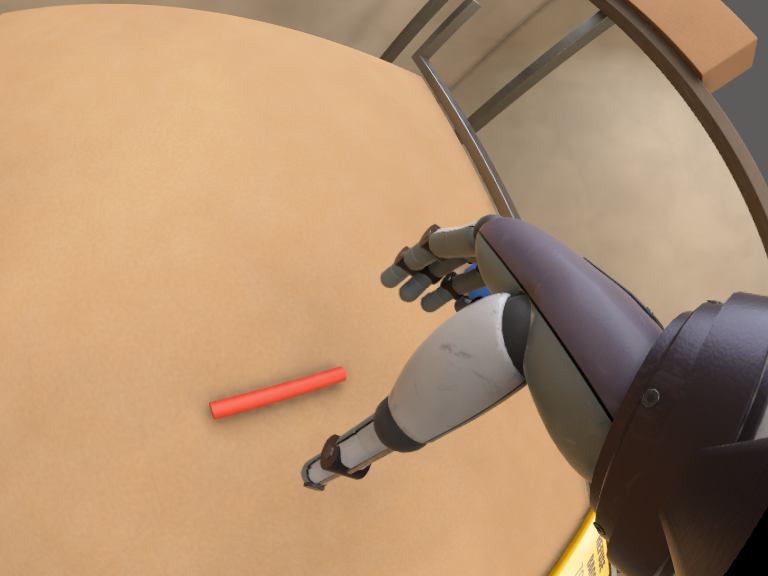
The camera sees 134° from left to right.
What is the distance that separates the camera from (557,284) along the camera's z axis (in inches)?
2.88

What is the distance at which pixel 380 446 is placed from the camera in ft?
0.359

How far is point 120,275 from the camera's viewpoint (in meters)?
0.239

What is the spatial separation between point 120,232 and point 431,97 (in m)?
0.810

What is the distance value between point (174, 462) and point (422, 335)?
32.8cm

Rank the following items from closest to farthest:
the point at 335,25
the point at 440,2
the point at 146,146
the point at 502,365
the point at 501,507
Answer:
the point at 502,365, the point at 146,146, the point at 501,507, the point at 440,2, the point at 335,25

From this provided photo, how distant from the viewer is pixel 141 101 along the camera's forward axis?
30.2 centimetres

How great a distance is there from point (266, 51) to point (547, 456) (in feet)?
3.009

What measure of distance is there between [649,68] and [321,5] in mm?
1821

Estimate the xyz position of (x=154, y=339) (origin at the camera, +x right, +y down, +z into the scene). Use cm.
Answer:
(-20.5, 4.6, 24.2)

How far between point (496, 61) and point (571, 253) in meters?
2.475

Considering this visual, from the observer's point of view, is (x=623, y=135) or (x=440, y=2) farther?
(x=623, y=135)

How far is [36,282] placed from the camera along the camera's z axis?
0.180 metres

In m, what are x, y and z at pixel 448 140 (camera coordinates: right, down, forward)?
(0.154, -0.352, 0.721)

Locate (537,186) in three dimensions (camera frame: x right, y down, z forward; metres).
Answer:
(0.938, -0.620, 1.794)

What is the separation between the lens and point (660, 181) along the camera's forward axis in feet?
3.976

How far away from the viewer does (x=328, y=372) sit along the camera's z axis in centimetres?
32.0

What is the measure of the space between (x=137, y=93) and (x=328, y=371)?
44.5 centimetres

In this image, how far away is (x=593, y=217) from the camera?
154.8 cm

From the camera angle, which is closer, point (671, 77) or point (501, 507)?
point (501, 507)

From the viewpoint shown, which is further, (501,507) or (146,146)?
(501,507)

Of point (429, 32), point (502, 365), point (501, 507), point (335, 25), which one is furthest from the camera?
point (429, 32)

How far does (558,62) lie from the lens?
2.670 ft
